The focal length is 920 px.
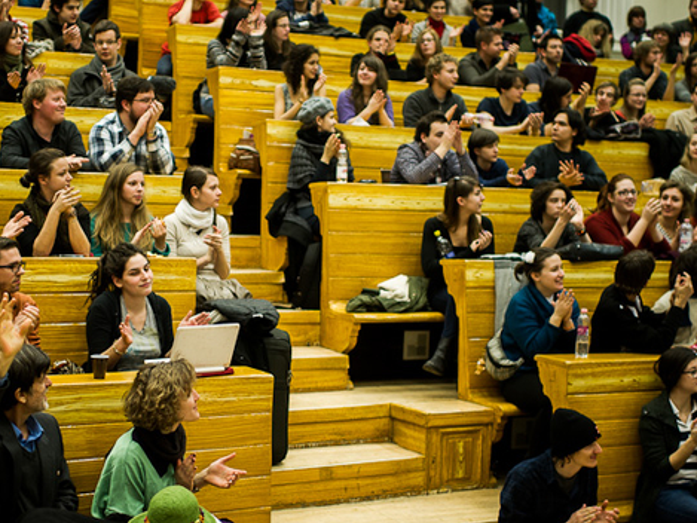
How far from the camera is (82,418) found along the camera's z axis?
2956 mm

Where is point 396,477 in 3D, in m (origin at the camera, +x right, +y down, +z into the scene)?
(0.20, 0.92, 3.98)

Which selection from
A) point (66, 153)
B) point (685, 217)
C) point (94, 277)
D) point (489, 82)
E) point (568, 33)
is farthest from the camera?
point (568, 33)

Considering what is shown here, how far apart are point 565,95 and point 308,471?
11.9 feet

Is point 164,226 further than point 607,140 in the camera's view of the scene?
No

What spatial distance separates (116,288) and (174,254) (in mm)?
904

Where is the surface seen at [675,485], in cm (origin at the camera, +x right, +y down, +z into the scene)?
(131, 90, 385)

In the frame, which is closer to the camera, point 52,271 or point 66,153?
point 52,271

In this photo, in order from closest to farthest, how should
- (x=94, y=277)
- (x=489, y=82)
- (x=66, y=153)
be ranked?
(x=94, y=277) < (x=66, y=153) < (x=489, y=82)

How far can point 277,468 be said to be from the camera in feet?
12.2

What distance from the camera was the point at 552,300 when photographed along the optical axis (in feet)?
14.2

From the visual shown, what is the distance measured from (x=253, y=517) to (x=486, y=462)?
4.48 feet

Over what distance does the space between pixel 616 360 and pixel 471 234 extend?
1.18 metres

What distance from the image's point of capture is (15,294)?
319 cm

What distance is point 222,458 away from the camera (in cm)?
301

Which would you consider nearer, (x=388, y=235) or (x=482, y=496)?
(x=482, y=496)

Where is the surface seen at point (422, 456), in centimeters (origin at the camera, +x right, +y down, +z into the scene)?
(32, 84, 404)

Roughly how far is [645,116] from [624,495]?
3451 mm

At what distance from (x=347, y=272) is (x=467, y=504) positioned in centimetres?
143

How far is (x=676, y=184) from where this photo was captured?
5.29 m

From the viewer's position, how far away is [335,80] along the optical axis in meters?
6.31

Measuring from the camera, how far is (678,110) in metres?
7.46

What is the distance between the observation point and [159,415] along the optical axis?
8.98 ft
